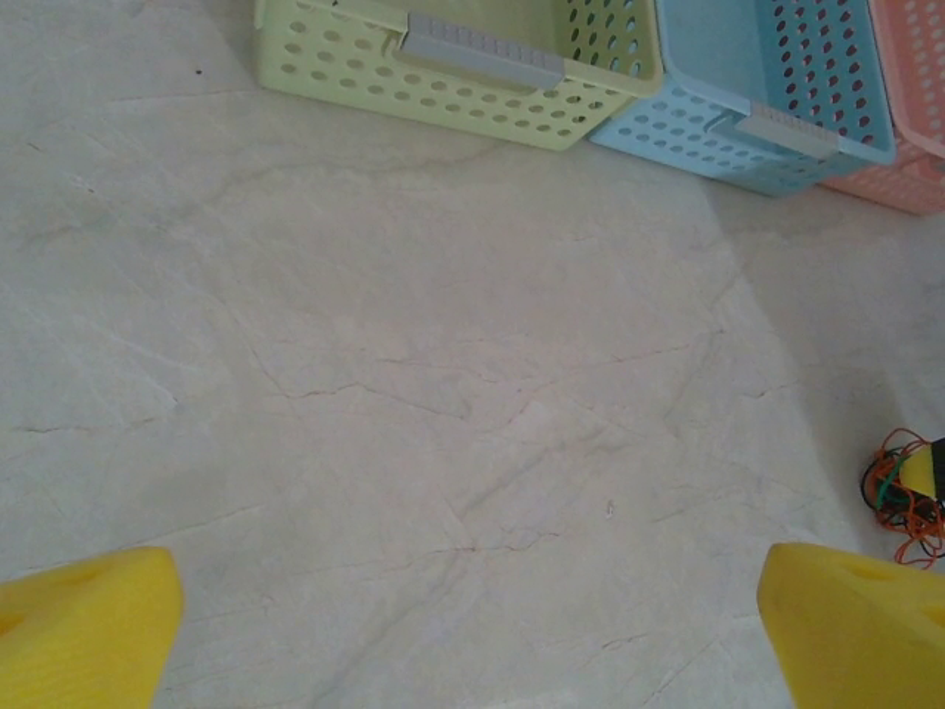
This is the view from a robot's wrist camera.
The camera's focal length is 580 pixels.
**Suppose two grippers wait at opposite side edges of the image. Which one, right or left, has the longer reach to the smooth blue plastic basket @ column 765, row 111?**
left

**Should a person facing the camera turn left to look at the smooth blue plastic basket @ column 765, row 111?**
yes

